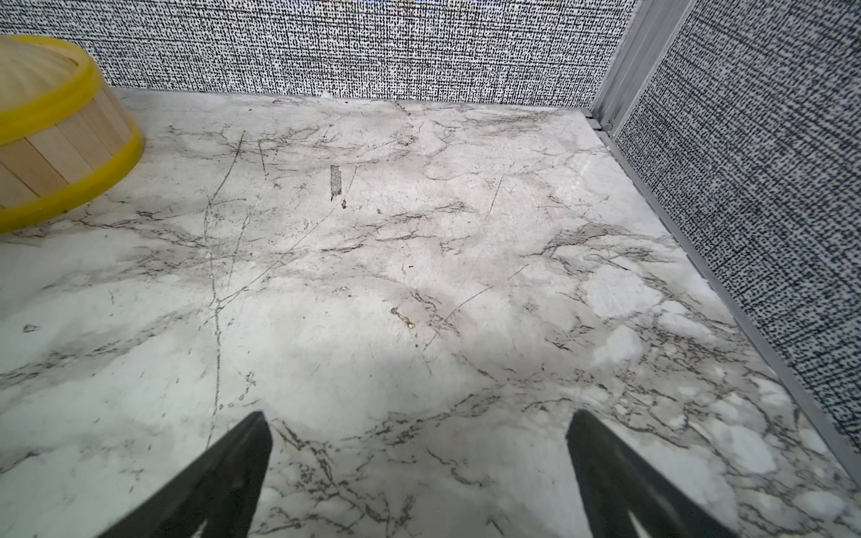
Before approaching the yellow-rimmed steamer basket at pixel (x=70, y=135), how far must I move horizontally and vertically to be lined up in cm? No need to be exact. Spell it out.
=> left: twenty-six centimetres, up: seven centimetres
Determine if the end effector, advanced 40 centimetres along its pointing direction, would still be short of the yellow-rimmed steamer basket. Return a boolean.
=> false
